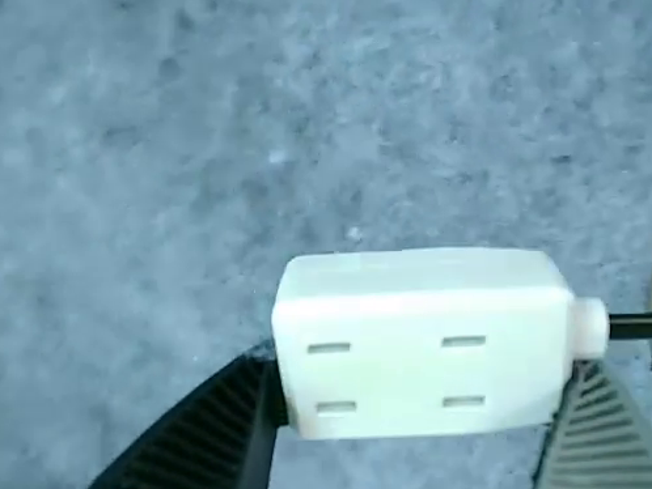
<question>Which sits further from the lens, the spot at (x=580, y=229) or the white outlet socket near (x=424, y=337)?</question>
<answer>the spot at (x=580, y=229)</answer>
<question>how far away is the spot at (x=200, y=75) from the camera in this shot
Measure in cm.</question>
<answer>~15.5 cm</answer>
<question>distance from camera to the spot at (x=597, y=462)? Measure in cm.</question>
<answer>~8.8 cm</answer>
